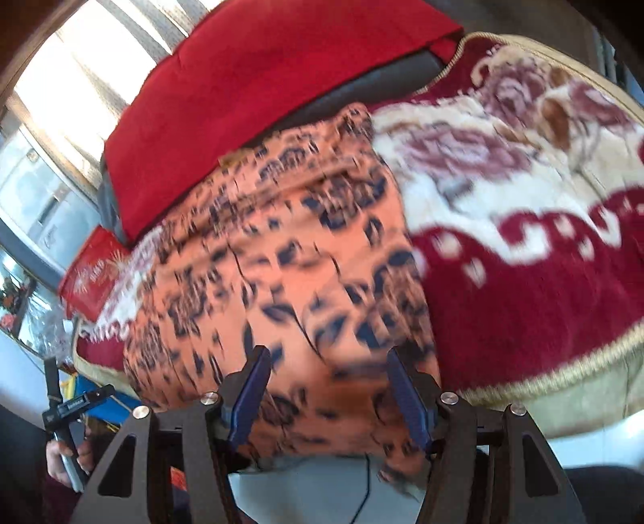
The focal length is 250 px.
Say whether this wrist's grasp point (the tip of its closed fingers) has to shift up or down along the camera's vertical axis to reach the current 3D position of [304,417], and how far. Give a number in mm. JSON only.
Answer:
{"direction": "down", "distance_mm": 75}

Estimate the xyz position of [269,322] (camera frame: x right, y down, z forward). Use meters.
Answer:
(-0.046, 0.032, 0.191)

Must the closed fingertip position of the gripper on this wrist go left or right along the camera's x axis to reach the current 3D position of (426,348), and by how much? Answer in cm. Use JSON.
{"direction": "right", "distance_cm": 5.8}

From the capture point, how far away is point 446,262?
0.152 metres

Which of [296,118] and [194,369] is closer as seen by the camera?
[194,369]

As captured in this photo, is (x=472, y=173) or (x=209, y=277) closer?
(x=472, y=173)

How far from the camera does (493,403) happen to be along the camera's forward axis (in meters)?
0.120

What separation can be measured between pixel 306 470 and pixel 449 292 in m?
0.603

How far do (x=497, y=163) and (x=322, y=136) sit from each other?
21.4 cm

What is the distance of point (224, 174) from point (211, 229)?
0.144 meters

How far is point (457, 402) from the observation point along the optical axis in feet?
0.232

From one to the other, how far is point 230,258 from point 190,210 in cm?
18.6

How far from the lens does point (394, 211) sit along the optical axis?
6.96 inches

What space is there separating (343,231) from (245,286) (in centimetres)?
10.0

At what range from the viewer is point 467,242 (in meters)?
0.152

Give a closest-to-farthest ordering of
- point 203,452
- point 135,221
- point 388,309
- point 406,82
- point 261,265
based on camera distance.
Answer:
point 203,452 < point 388,309 < point 261,265 < point 406,82 < point 135,221

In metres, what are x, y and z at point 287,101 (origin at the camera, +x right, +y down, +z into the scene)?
(-0.089, -0.414, 0.450)

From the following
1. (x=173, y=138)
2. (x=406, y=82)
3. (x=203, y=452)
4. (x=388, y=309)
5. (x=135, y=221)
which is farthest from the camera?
(x=135, y=221)

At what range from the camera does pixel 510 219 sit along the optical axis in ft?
0.471

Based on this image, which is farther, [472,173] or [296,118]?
[296,118]

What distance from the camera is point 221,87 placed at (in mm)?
452

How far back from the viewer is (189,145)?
0.556 m

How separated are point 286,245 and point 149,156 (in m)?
0.792

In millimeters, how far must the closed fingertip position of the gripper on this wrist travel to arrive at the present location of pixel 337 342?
33

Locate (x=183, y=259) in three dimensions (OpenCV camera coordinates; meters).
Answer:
(-0.183, -0.029, 0.276)

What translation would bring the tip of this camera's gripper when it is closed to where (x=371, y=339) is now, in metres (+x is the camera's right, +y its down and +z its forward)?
(0.027, 0.000, 0.023)

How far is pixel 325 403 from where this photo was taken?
168mm
